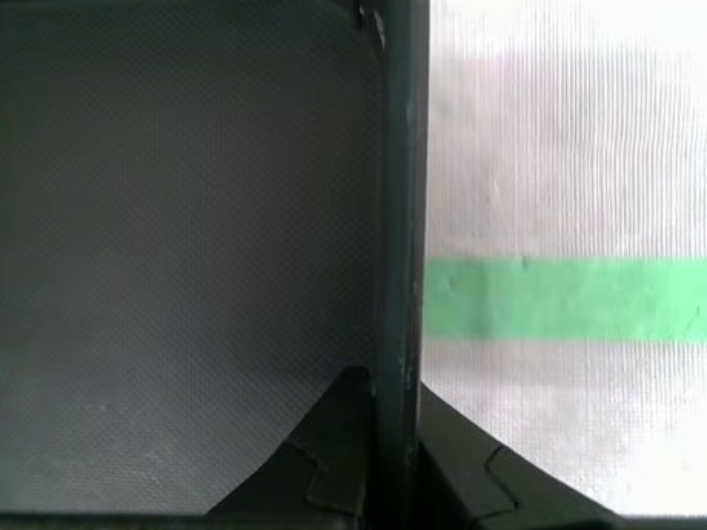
Operator: Point [368, 457] vs point [560, 235], which is nearer the lens?
Robot: Point [368, 457] is closer to the camera.
Operator: Please report the distance between the lens and point [348, 19]. [centimeters]
Robot: Somewhere near 14.1 centimetres.
Operator: the depth at point [300, 232] (centimeters)?
Robot: It's 14.2 centimetres away.
